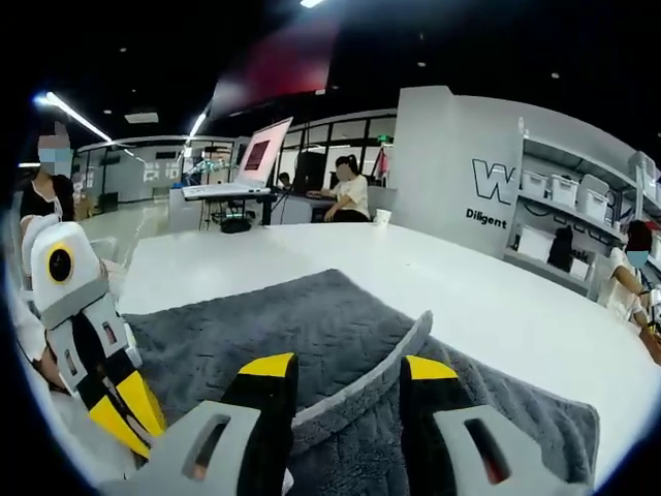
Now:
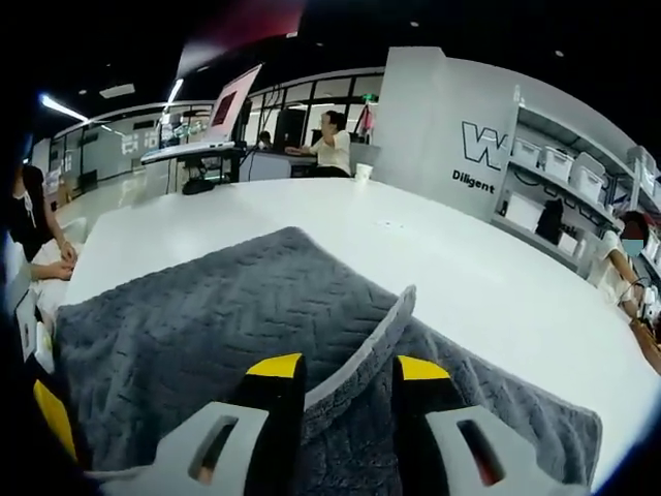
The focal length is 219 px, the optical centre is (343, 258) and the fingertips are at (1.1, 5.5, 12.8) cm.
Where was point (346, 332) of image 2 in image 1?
[384, 344]
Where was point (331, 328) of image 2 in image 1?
[372, 342]
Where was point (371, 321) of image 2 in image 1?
[399, 338]
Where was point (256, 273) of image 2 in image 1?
[312, 302]
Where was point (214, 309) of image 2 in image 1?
[282, 326]
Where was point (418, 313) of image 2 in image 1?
[435, 334]
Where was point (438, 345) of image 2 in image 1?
[450, 355]
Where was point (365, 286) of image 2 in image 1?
[394, 314]
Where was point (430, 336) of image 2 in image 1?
[444, 349]
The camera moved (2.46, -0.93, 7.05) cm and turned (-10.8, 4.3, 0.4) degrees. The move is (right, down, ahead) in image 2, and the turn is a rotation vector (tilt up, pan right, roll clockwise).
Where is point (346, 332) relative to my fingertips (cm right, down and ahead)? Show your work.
Match in image 1: (384, 344)
Lens distortion: too large to triangulate
Depth by eye ≈ 16.2 cm
Right of the camera ≈ 0.3 cm
Down from the camera ≈ 5.7 cm
Offset = (right, down, depth) - fingertips = (0.3, 5.7, 16.2) - (1.1, 5.5, 12.8) = (-0.8, 0.2, 3.4) cm
Would closing now pinch that exact spot? no
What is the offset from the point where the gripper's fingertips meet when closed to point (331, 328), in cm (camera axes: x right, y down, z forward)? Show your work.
Match in image 1: (372, 342)
Lens distortion: too large to triangulate
Depth by eye ≈ 16.3 cm
Right of the camera ≈ -0.9 cm
Down from the camera ≈ 5.4 cm
Offset = (right, down, depth) - fingertips = (-0.9, 5.4, 16.3) - (1.1, 5.5, 12.8) = (-2.0, -0.1, 3.5) cm
Would closing now pinch that exact spot? no
